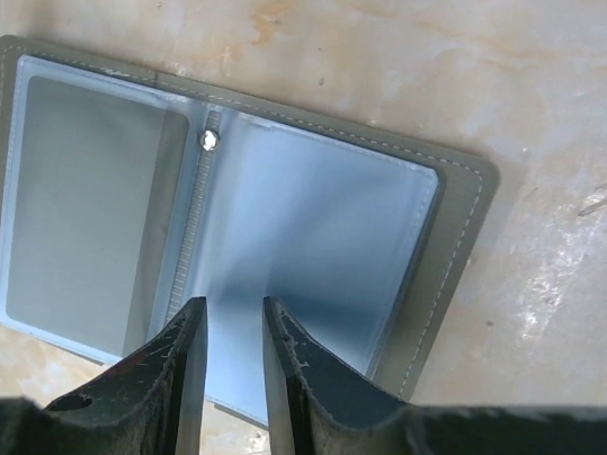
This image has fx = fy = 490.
[request] For this image, determine the depth of the spot at column 426, row 437. Roughly is fine.
[reply] approximately 0.03 metres
[request] what depth is the spot at column 313, row 34 at
Roughly is fine.
[reply] approximately 0.14 metres
[request] Distance of the spot at column 92, row 18 from the lens? Roughly is fine.
[reply] approximately 0.15 metres
[request] how far is it the spot at column 198, row 86 to the spot at column 313, row 34
Roughly is fine.
[reply] approximately 0.04 metres
